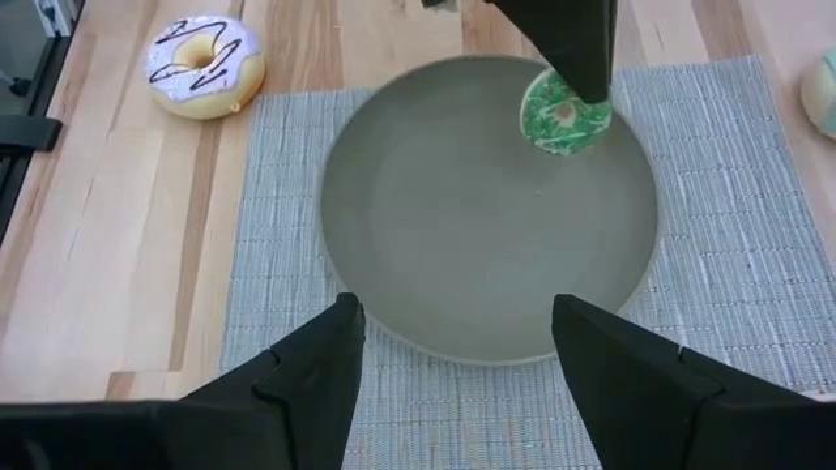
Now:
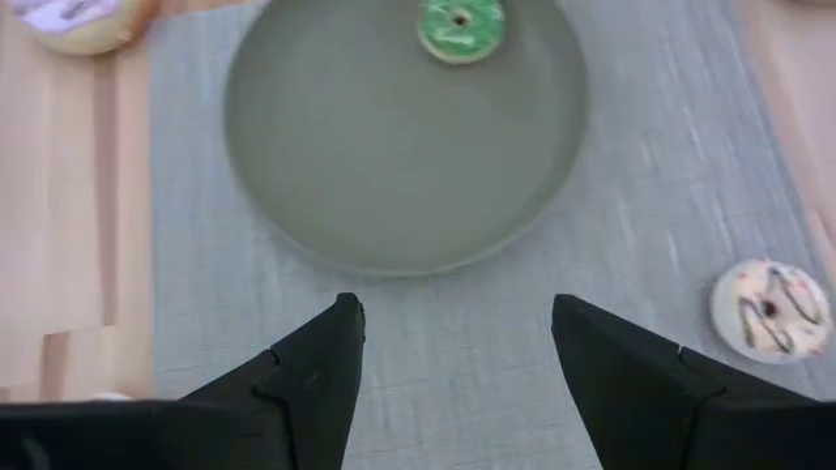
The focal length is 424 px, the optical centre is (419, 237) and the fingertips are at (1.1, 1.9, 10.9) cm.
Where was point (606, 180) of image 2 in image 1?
[665, 291]
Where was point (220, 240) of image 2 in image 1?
[292, 302]
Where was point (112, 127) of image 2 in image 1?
[208, 183]
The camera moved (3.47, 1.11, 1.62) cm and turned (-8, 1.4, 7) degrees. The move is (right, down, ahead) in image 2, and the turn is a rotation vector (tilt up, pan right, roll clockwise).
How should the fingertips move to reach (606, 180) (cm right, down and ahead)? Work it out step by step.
In image 1: (665, 291)
Lens distortion: small
Corrected for the turn = (665, 291) rotated by (8, -1.4, -7) degrees = (652, 202)
Disparity in x = 652 - 606 = 46 px
Pixels from centre = 652 - 419 = 233 px
Depth = (focal length · move right - pixels from centre · move ahead) / disparity = (424 · 3.47 - 233 · 1.62) / 46 = (1471.28 - 377.46) / 46 = 1093.82 / 46 = 23.8 cm
Right of the camera = (x - centre x) · depth / focal length = (606 - 419) · 23.8 / 424 = 10.5 cm
Down from the camera = (y - centre y) · depth / focal length = (180 - 237) · 23.8 / 424 = -3.2 cm
Offset = (right, down, depth) - fingertips = (10.5, -3.2, 23.8) - (1.1, 1.9, 10.9) = (9.4, -5.1, 12.9) cm
Is that point where the fingertips would close? no
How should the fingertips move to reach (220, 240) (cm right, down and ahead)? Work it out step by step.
In image 1: (292, 302)
Lens distortion: small
Corrected for the turn = (292, 302) rotated by (8, -1.4, -7) degrees = (288, 258)
Disparity in x = 288 - 220 = 68 px
Pixels from centre = 288 - 419 = -131 px
Depth = (focal length · move right - pixels from centre · move ahead) / disparity = (424 · 3.47 - (-131) · 1.62) / 68 = (1471.28 - (-212.22)) / 68 = 1683.5 / 68 = 24.8 cm
Right of the camera = (x - centre x) · depth / focal length = (220 - 419) · 24.8 / 424 = -11.6 cm
Down from the camera = (y - centre y) · depth / focal length = (240 - 237) · 24.8 / 424 = 0.2 cm
Offset = (right, down, depth) - fingertips = (-11.6, 0.2, 24.8) - (1.1, 1.9, 10.9) = (-12.7, -1.7, 13.9) cm
Is that point where the fingertips would close? no
